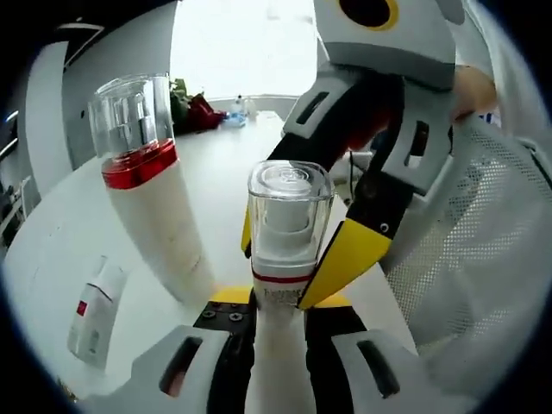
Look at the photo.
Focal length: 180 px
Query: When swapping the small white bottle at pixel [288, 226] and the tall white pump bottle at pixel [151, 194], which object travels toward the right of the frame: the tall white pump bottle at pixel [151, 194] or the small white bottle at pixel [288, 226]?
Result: The tall white pump bottle
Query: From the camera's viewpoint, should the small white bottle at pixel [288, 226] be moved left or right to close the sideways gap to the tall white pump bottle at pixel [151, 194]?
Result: Left
